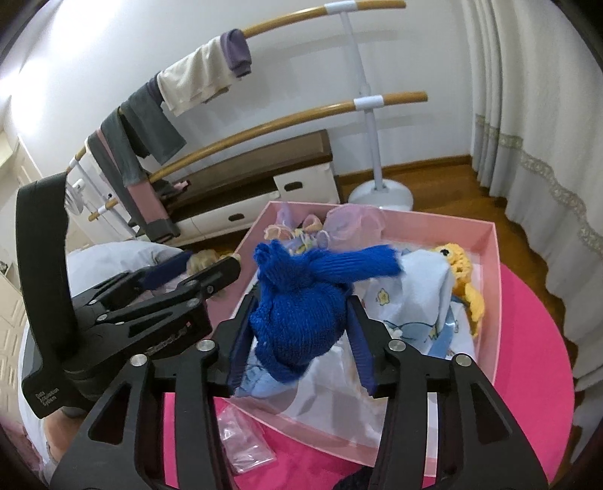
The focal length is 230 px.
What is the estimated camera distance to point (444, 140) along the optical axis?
122.5cm

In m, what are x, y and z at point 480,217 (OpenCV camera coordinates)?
(1.018, -0.148, 1.011)

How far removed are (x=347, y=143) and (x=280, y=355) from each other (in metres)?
1.43

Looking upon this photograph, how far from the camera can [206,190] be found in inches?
47.78

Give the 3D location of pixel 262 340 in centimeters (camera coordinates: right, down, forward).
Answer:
(-1.5, 4.0, 9.0)

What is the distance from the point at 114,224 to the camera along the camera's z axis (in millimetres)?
1556

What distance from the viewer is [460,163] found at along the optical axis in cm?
131.8

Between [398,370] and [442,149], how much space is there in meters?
1.70

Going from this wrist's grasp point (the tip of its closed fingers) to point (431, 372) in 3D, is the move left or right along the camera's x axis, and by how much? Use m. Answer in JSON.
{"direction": "right", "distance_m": 0.044}

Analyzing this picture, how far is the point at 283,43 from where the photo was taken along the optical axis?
84.3 centimetres

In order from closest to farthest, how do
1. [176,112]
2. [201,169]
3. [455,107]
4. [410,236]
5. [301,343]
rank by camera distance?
[301,343] < [410,236] < [176,112] < [455,107] < [201,169]

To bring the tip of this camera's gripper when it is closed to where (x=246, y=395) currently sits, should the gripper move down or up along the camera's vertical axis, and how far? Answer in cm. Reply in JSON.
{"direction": "down", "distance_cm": 9.3}

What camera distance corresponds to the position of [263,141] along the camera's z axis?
4.289 ft

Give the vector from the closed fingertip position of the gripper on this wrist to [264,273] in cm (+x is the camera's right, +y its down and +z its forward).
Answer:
(-1.6, -2.4, -3.0)

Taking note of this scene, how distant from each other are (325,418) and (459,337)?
0.435 ft

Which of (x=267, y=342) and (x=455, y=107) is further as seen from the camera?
(x=455, y=107)

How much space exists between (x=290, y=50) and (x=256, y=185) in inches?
30.26

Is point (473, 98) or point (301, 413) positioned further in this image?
point (473, 98)

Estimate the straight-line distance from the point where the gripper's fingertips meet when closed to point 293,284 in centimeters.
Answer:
3.6

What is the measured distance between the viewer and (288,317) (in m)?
0.09

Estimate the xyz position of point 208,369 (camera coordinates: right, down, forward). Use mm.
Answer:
(-30, 42, 65)

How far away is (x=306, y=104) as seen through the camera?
1.13m

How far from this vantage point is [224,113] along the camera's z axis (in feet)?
3.75

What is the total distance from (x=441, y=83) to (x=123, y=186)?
202.0 cm

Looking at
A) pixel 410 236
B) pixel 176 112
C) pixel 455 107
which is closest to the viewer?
pixel 410 236

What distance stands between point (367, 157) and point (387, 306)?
4.716 ft

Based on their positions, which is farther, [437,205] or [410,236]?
[437,205]
